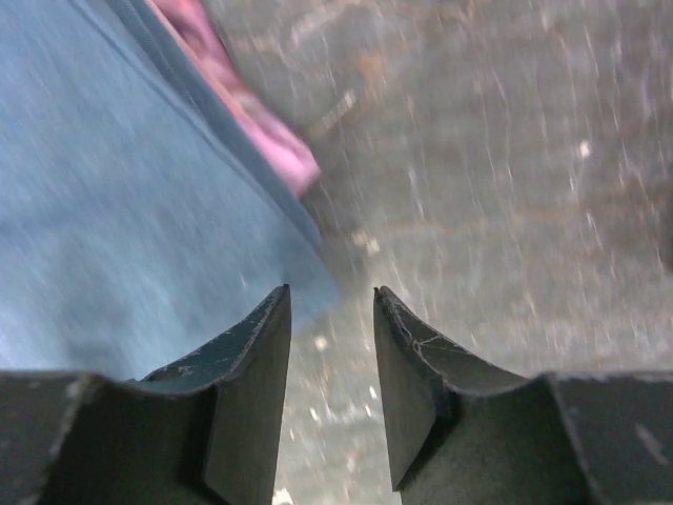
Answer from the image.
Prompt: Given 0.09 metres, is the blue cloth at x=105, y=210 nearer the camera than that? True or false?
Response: False

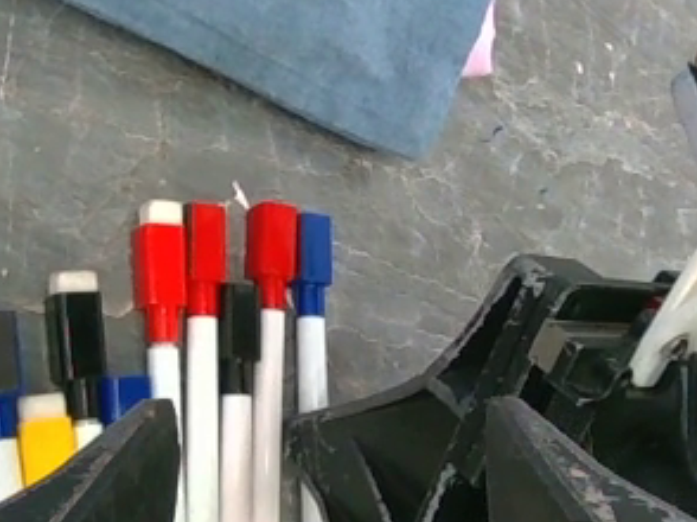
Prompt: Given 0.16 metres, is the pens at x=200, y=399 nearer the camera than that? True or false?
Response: False

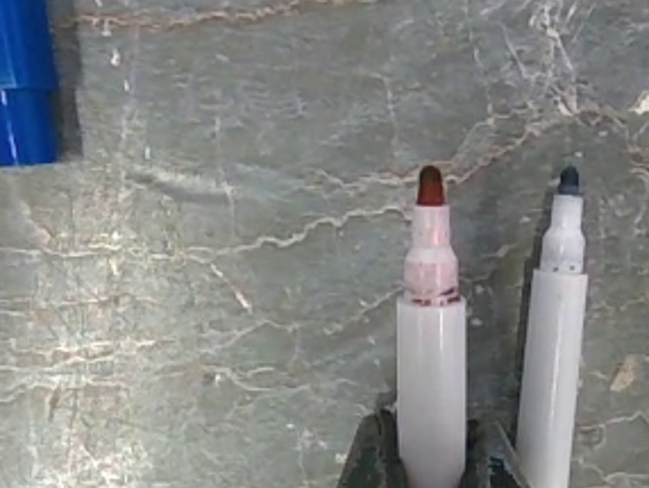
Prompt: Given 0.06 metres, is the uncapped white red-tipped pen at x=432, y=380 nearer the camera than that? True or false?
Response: False

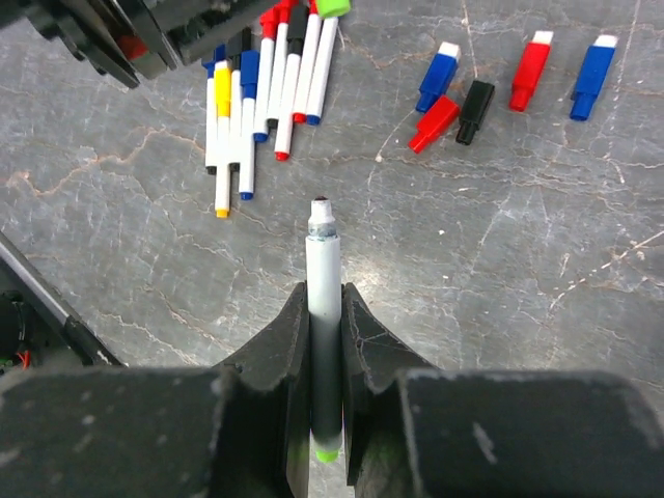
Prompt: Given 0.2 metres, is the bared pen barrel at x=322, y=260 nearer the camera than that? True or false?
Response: True

